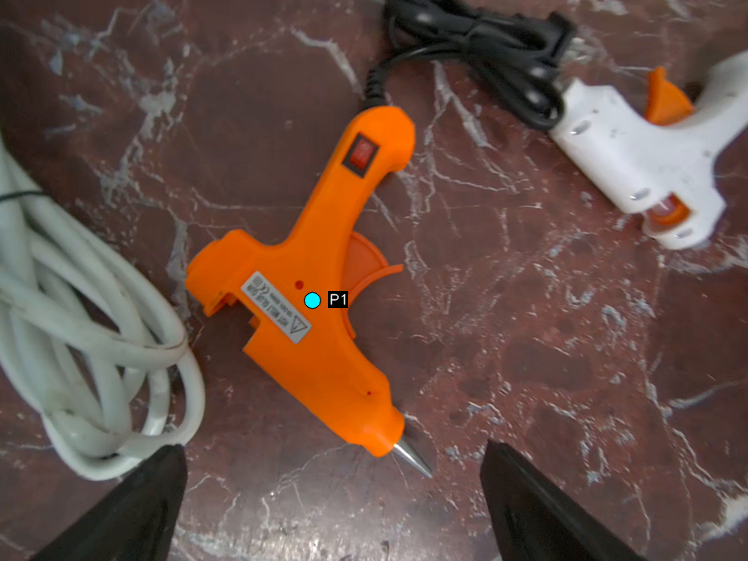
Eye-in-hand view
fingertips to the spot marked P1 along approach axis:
4.1 centimetres.
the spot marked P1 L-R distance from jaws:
Left 0.8 centimetres.
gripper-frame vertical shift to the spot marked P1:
Up 2.7 centimetres.
